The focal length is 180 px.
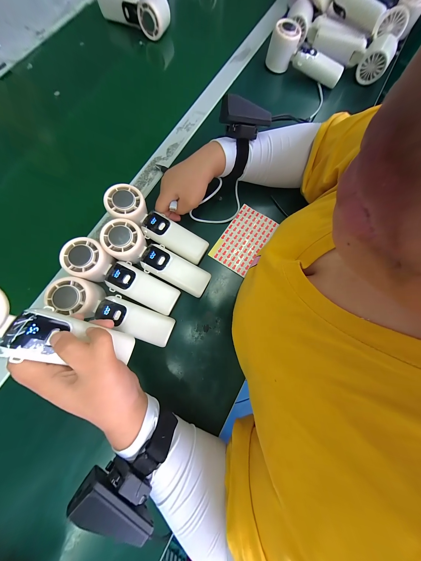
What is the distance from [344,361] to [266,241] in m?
0.22

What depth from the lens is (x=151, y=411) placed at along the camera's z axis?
19.2cm

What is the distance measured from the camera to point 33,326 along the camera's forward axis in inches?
6.16

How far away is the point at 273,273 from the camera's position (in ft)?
0.71

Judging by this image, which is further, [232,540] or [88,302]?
[88,302]

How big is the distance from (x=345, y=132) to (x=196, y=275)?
10.61 inches

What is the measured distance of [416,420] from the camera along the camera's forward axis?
10.2 centimetres

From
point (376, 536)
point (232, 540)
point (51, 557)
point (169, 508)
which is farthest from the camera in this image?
point (51, 557)

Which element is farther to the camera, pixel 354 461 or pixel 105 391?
pixel 105 391

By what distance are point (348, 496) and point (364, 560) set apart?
0.02 meters

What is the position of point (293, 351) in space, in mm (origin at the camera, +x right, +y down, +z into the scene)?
(78, 66, 168)

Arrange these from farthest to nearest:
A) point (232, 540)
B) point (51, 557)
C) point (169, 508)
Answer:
point (51, 557)
point (169, 508)
point (232, 540)

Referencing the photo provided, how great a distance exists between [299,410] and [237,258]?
8.54 inches

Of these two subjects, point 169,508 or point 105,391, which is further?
point 169,508

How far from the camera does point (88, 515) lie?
0.14 m

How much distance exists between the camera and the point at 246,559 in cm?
14.4

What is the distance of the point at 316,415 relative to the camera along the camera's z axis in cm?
13.5

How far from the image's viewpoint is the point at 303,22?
0.38 m

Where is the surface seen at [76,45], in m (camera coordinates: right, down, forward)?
(-0.358, -0.627, 0.478)

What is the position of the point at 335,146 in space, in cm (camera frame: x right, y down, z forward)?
(16.4, -17.7, 23.6)

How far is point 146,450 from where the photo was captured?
172 millimetres

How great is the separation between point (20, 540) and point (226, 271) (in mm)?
450

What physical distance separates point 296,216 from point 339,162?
78mm
